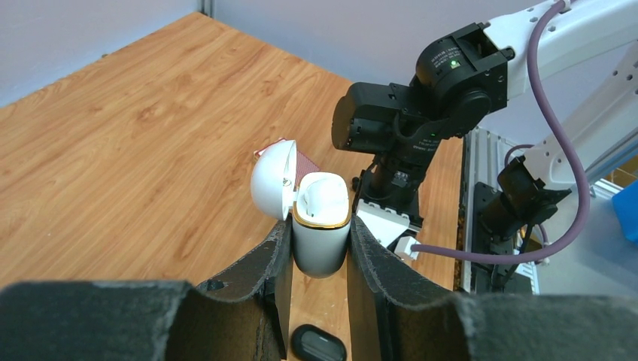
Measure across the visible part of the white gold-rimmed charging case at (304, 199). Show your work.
Real size ~ 5.1 cm
Endpoints: (268, 147), (344, 257)
Apparent size = sqrt((344 - 268)**2 + (257 - 147)**2) = 134 px
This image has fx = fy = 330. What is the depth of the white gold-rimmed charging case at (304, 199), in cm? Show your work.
Distance from the camera = focal length * real size / apparent size = 330 * 5.1 / 134 = 12.6 cm
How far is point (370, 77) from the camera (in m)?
0.81
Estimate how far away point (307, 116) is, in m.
0.64
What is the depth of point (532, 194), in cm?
46.4
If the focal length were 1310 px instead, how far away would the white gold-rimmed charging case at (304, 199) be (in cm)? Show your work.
Distance from the camera = focal length * real size / apparent size = 1310 * 5.1 / 134 = 49.9 cm
